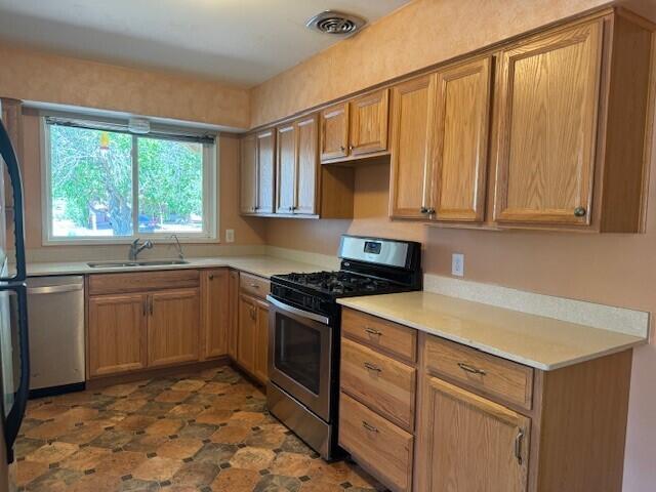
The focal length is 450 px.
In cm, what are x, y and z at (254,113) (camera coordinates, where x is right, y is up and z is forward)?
(-64, 115, 392)

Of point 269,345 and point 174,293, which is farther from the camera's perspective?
point 174,293

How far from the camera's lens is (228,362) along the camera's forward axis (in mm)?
3875

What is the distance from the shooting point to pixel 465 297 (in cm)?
239

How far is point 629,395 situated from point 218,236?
3.46 metres

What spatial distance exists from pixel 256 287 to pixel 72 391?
1508mm

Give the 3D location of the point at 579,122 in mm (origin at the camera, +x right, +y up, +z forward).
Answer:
(892, 438, 1604)

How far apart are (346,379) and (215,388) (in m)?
1.45

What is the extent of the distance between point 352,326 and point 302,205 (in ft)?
4.22

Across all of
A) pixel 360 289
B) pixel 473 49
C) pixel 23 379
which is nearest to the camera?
pixel 23 379

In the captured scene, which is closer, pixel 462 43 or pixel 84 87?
pixel 462 43

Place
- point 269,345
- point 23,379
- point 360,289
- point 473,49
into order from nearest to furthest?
point 23,379 < point 473,49 < point 360,289 < point 269,345

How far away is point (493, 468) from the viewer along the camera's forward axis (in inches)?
62.8

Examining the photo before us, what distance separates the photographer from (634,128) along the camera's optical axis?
1.65 meters

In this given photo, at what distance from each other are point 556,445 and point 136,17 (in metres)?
2.89

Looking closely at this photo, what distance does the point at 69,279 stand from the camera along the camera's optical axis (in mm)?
3121

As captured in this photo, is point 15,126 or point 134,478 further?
point 15,126

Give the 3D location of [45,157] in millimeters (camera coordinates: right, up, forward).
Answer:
(-2208, 693, 3537)

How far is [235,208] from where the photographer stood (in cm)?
440

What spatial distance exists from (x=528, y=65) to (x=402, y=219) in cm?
94

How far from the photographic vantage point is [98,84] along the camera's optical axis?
339 cm

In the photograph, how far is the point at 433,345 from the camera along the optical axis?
5.99 ft

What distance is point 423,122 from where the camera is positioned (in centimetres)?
226
